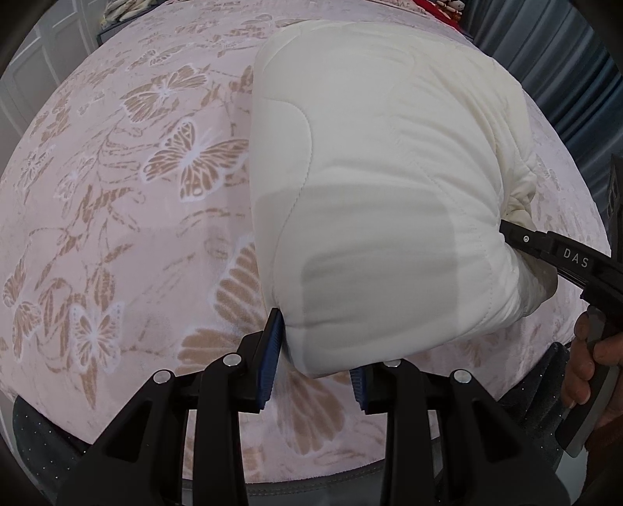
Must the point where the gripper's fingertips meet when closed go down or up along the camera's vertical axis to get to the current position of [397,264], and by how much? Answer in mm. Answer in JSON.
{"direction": "up", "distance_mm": 31}

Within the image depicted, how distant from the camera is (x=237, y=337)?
0.139 metres

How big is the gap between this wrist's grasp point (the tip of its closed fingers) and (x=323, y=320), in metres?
0.042

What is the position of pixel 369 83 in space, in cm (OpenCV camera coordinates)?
(2.9, -8.3, 9.4)

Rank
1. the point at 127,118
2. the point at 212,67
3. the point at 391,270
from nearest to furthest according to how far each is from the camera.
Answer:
the point at 391,270 < the point at 127,118 < the point at 212,67

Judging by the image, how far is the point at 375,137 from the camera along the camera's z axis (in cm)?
8.9

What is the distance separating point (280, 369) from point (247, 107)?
242mm

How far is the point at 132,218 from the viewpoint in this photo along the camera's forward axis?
0.156 metres

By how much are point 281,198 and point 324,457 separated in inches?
6.58

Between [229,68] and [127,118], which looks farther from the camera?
[229,68]

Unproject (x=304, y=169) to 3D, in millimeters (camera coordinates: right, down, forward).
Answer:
(-3, -34, 94)

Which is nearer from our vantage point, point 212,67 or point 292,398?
point 292,398

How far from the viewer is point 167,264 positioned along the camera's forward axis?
148 mm

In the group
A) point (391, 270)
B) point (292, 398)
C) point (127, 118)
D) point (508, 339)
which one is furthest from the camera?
point (127, 118)

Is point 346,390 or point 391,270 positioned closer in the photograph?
point 391,270

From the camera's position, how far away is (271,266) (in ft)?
0.348

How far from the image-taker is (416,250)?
0.081 metres

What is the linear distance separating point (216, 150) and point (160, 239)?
0.304 feet

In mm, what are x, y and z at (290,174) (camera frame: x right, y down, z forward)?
(-9, -33, 97)

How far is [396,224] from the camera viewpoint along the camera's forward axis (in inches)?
3.26

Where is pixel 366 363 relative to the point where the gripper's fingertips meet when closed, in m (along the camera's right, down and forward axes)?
(0.021, 0.007, -0.049)

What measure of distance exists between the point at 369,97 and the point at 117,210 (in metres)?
0.210

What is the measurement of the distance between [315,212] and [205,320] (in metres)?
0.103

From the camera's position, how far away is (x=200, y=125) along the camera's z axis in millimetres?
198

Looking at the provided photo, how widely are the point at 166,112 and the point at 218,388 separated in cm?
28.2

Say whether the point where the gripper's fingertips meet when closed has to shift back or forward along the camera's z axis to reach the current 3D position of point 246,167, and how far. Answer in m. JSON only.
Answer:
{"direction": "forward", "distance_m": 0.054}

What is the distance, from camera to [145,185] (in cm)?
16.8
